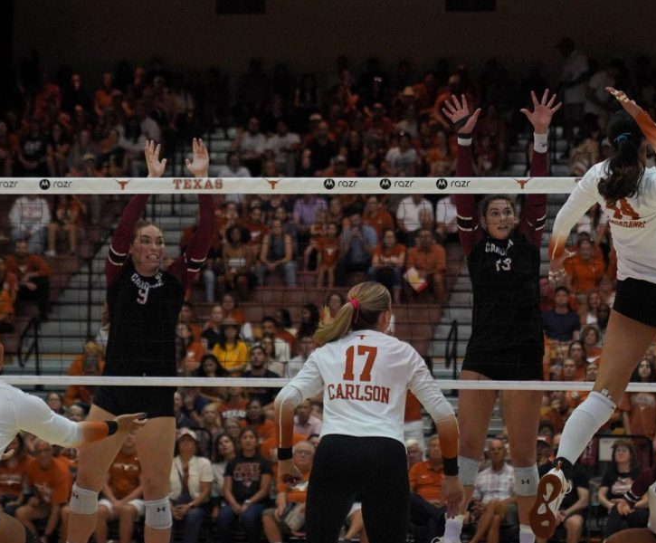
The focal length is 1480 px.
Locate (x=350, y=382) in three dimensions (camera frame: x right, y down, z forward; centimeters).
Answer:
(11, 55, 737)

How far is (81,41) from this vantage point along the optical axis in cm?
2529

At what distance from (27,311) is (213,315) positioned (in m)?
2.87

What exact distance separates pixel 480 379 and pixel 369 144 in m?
11.7

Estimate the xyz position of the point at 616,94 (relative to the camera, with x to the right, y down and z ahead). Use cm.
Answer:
(153, -94, 779)

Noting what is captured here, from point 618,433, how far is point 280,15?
12.1 m

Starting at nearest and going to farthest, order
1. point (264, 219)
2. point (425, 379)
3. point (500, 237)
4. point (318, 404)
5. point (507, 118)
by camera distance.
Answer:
point (425, 379), point (500, 237), point (318, 404), point (264, 219), point (507, 118)

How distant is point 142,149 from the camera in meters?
22.1

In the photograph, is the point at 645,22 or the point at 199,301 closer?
the point at 199,301

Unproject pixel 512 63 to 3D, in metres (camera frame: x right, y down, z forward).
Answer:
(3.02, -3.40, 24.12)

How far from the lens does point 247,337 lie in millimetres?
16639

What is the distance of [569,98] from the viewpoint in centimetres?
2205

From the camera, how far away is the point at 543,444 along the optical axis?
1416 cm

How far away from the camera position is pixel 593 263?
16257mm

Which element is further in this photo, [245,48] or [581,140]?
[245,48]

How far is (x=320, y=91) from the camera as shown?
23903mm

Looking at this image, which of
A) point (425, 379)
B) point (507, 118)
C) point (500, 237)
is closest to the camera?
point (425, 379)

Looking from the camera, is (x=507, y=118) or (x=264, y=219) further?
(x=507, y=118)

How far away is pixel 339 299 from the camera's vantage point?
15604 mm

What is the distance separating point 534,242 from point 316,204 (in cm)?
956

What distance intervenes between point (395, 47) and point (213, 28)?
313cm

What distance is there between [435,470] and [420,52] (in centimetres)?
1133

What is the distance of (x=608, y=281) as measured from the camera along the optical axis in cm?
1621
